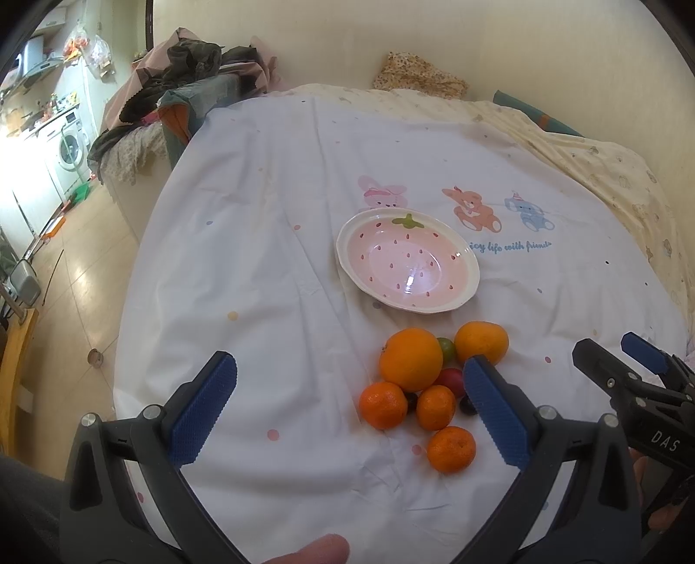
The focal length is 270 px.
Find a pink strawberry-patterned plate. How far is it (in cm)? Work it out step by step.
Position in the image: (467, 264)
Edges: (339, 233), (477, 288)
Size in the image = √((477 − 339)² + (288 − 233)²) = 149 px
Physical size ≈ 20.1 cm
Distance from the camera = focal length × physical size ÷ size in the image = 270 × 20.1 ÷ 149 = 36.4 cm
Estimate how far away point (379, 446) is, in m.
0.198
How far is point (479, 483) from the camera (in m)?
0.168
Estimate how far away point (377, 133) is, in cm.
64.9
